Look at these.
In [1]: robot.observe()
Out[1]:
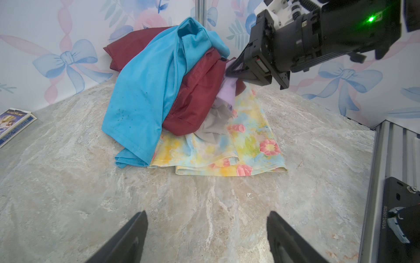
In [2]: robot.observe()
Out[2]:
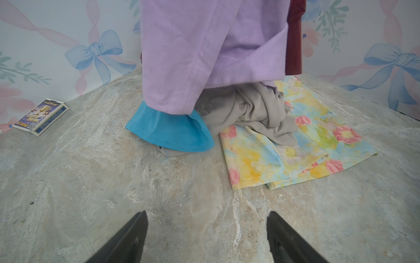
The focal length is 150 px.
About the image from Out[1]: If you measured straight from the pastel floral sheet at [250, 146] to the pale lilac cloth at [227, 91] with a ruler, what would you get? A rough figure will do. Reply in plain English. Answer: roughly 5 in
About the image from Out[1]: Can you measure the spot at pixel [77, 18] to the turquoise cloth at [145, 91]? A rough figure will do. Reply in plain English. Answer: My estimate is 11 in.
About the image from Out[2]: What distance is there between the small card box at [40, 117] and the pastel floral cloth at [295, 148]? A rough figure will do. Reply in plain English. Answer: About 23 in apart.
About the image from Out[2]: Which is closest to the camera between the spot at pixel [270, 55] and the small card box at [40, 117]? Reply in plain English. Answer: Going with the spot at pixel [270, 55].
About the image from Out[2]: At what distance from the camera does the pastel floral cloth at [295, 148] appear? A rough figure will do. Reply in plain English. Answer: Its depth is about 12 in.
